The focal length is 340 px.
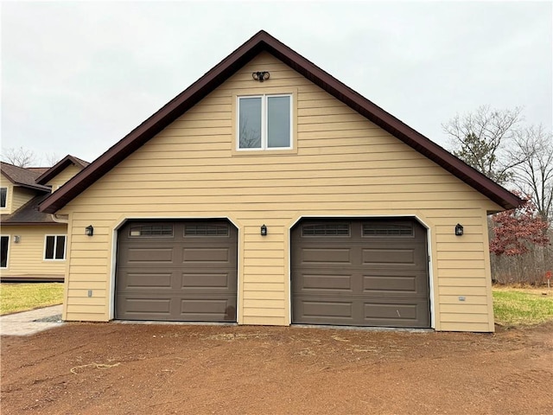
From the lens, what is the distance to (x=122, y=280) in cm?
773

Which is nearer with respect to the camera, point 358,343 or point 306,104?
point 358,343

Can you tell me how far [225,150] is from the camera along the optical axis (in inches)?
301

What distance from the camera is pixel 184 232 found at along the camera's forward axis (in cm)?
771

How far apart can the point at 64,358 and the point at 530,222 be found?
1955cm

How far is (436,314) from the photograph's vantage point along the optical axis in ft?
22.0

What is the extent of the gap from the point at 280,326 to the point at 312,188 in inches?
115

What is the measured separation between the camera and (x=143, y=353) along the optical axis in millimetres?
5371

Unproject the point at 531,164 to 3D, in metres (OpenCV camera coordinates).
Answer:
(16.20, -2.71, 21.88)

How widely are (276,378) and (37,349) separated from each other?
410cm

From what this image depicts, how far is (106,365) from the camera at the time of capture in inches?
191

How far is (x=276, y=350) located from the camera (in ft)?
17.8

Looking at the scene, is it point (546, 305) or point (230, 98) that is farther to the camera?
point (546, 305)

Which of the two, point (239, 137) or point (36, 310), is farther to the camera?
point (36, 310)

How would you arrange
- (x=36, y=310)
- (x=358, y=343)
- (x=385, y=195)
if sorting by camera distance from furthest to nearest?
(x=36, y=310) → (x=385, y=195) → (x=358, y=343)

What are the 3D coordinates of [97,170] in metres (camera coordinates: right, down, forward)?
(-3.89, -0.80, 7.48)

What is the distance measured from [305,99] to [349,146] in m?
1.43

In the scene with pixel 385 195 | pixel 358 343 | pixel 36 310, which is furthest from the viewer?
pixel 36 310

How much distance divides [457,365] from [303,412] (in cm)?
266

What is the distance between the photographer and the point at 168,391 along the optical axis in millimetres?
3924

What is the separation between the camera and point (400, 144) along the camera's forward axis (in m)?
7.11

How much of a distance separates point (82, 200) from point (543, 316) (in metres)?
11.3

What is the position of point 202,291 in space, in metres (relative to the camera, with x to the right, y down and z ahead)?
(-1.61, 1.83, 7.49)
